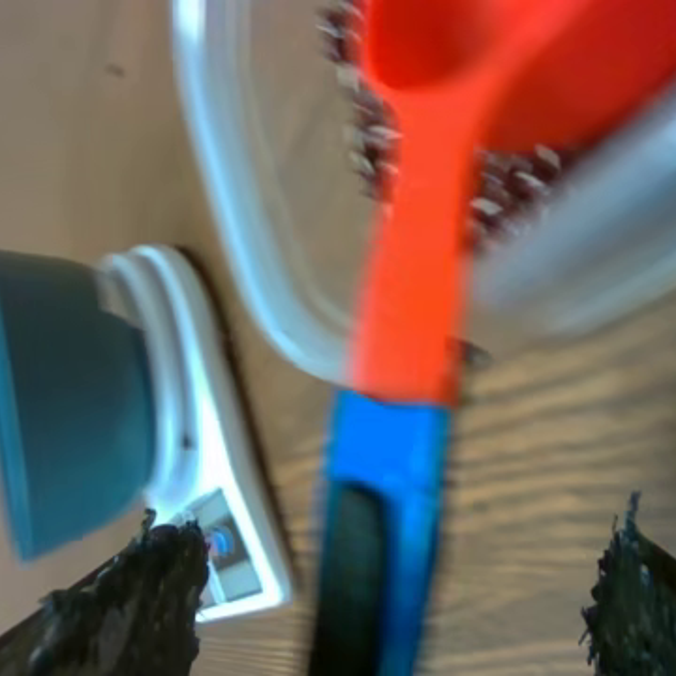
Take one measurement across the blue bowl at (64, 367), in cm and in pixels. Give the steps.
Actual size ~ 13.8 cm
Edges: (45, 258), (91, 530)
Size in pixels = sqrt((91 - 45)**2 + (530 - 258)**2) = 276 px
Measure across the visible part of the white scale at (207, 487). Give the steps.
Actual size ~ 20.7 cm
Edges: (132, 250), (242, 613)
Size in pixels = sqrt((242 - 132)**2 + (613 - 250)**2) = 379 px
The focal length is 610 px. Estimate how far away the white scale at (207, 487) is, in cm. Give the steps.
Distance from the camera = focal length * actual size / size in pixels = 610 * 20.7 / 379 = 33.3 cm
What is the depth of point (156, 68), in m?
0.380
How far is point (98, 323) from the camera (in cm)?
29.4
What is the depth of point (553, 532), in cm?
16.7
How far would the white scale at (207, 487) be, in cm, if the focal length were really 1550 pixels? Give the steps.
Distance from the camera = focal length * actual size / size in pixels = 1550 * 20.7 / 379 = 84.7 cm
